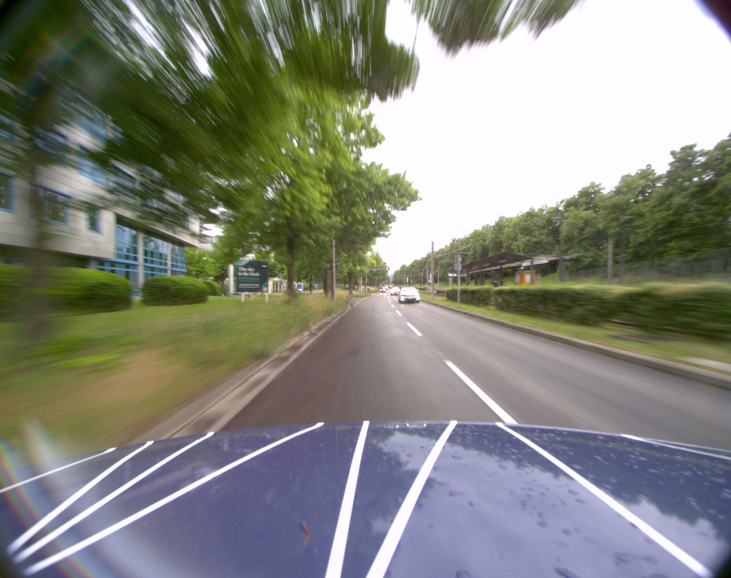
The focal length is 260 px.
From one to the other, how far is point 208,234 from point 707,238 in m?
46.0

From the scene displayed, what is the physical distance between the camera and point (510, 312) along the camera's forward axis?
13109 millimetres

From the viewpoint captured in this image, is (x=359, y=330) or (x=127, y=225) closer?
(x=127, y=225)

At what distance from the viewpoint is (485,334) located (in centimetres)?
827

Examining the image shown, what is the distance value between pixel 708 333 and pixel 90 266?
30224 mm

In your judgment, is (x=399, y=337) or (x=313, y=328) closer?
(x=399, y=337)

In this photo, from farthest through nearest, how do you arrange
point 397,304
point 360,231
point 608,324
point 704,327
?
point 397,304
point 360,231
point 608,324
point 704,327

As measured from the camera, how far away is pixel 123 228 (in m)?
4.65

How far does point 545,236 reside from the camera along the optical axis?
5261 cm

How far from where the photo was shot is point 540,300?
1046 centimetres

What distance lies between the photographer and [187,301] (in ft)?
59.9

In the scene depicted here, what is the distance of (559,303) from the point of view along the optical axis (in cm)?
971

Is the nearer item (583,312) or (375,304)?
(583,312)

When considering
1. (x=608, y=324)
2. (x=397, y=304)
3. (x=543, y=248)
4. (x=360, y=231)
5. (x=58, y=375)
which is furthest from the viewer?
(x=543, y=248)

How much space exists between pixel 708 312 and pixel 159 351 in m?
11.0

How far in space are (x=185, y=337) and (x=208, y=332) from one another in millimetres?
805

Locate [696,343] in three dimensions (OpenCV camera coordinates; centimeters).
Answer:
(723, 120, 558)

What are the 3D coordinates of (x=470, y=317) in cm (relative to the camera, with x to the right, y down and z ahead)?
(515, 138, 1257)

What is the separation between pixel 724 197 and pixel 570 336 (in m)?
39.2

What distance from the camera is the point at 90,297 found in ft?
37.2

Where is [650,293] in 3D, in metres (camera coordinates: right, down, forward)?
(7.16, 0.12, 6.42)

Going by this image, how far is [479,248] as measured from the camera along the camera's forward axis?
7809cm

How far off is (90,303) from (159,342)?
1124 cm
